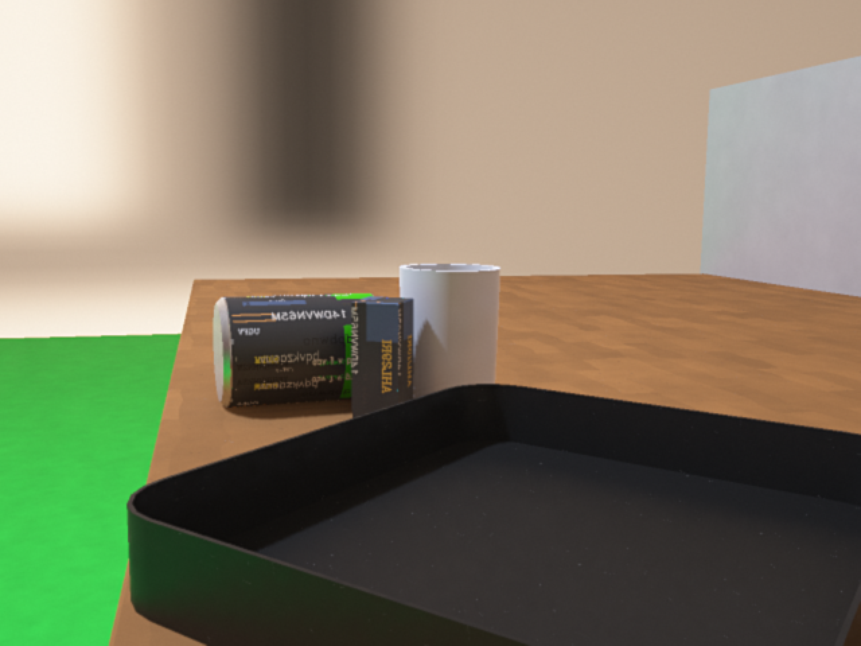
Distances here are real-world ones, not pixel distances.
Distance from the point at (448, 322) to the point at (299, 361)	10.0cm
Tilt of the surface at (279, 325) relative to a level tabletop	54 deg
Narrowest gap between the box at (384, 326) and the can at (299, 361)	0.5cm
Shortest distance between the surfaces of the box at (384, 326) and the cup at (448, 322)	0.4cm
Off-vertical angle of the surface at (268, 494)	0 deg
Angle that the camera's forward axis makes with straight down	82 deg
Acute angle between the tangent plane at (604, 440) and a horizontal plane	90 deg
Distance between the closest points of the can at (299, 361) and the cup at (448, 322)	0.8cm
